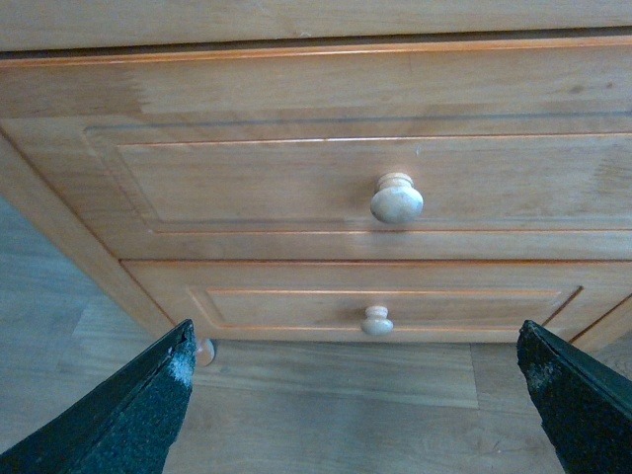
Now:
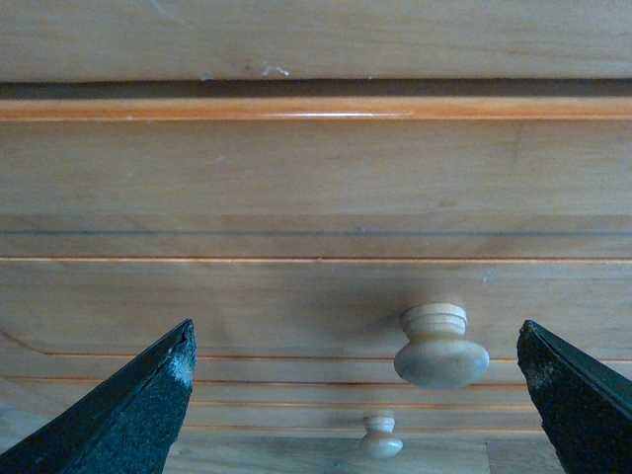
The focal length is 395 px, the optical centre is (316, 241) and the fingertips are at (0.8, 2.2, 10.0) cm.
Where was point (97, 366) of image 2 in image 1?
[185, 245]
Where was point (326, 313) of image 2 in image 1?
[332, 183]
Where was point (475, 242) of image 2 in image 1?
[407, 125]
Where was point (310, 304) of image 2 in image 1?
[322, 175]
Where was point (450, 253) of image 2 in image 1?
[396, 132]
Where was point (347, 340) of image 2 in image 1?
[346, 209]
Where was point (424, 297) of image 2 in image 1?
[387, 166]
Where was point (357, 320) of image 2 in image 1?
[352, 187]
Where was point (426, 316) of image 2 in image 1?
[388, 178]
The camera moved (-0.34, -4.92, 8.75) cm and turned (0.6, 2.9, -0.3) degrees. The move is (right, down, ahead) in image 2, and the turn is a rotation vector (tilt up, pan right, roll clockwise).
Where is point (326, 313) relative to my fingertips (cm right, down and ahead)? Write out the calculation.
Match in image 1: (332, 183)
Lens distortion: small
With the camera's turn undone = (332, 183) rotated by (-0.6, -2.9, 0.3) degrees = (312, 187)
Shift in y = 187 − 313 = -126 px
Pixels from centre = 187 − 241 = -54 px
Depth = (focal length × move down − pixels from centre × move ahead) ÷ shift = (395 × (-4.92) − (-54) × 8.75) ÷ (-126) = (-1943.4 − (-472.5)) ÷ (-126) = -1470.9 ÷ (-126) = 11.7 cm
Right of the camera = (x − centre x) × depth ÷ focal length = (326 − 316) × 11.7 ÷ 395 = 0.3 cm
Down from the camera = (y − centre y) × depth ÷ focal length = (313 − 241) × 11.7 ÷ 395 = 2.1 cm
From the fingertips = (right, down, depth) − fingertips = (0.3, 2.1, 11.7) − (0.8, 2.2, 10.0) = (-0.5, -0.1, 1.7) cm
If I closed now, would that point be between the fingertips? maybe
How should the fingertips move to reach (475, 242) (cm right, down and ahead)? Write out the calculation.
Match in image 1: (407, 125)
Lens distortion: small
With the camera's turn undone = (407, 125) rotated by (-0.6, -2.9, 0.3) degrees = (387, 131)
Shift in y = 131 − 242 = -111 px
Pixels from centre = 131 − 241 = -110 px
Depth = (focal length × move down − pixels from centre × move ahead) ÷ shift = (395 × (-4.92) − (-110) × 8.75) ÷ (-111) = (-1943.4 − (-962.5)) ÷ (-111) = -980.9 ÷ (-111) = 8.8 cm
Right of the camera = (x − centre x) × depth ÷ focal length = (475 − 316) × 8.8 ÷ 395 = 3.5 cm
Down from the camera = (y − centre y) × depth ÷ focal length = (242 − 241) × 8.8 ÷ 395 = 0.0 cm
From the fingertips = (right, down, depth) − fingertips = (3.5, 0.0, 8.8) − (0.8, 2.2, 10.0) = (2.7, -2.2, -1.2) cm
If I closed now, would that point be between the fingertips? no
